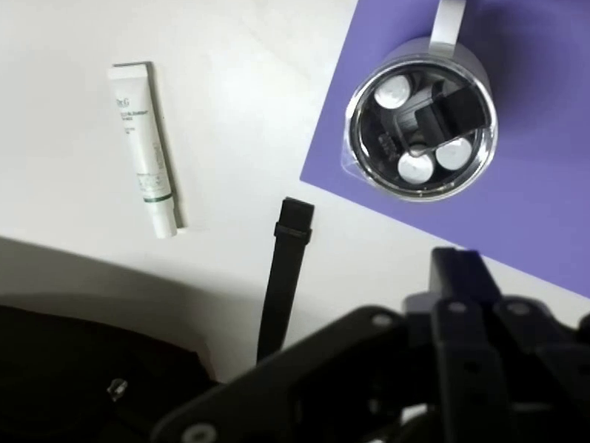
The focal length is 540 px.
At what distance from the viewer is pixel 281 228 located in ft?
1.512

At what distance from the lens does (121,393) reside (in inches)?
18.31

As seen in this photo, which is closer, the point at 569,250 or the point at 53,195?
the point at 569,250

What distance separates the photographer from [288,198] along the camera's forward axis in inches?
17.79

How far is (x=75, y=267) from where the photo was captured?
54.9 centimetres

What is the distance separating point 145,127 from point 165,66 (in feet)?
0.165

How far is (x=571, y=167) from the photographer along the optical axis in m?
0.376

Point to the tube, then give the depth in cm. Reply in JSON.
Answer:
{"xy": [143, 140], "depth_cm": 45.0}

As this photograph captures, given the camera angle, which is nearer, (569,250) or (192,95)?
(569,250)

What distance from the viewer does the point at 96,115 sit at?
18.52 inches

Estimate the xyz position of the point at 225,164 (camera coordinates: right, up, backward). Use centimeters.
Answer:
(-5.6, 4.7, -45.6)

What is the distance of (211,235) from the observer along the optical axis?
0.490m

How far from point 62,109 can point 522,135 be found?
37.0 centimetres

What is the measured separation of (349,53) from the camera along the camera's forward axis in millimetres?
389

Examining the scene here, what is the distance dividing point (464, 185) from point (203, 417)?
246 millimetres

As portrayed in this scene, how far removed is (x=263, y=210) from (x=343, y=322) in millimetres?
347

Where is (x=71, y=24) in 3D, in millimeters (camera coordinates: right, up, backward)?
(-170, 151, -442)

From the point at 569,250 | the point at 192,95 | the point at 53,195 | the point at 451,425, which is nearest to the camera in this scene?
the point at 451,425

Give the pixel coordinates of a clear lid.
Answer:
(420, 130)
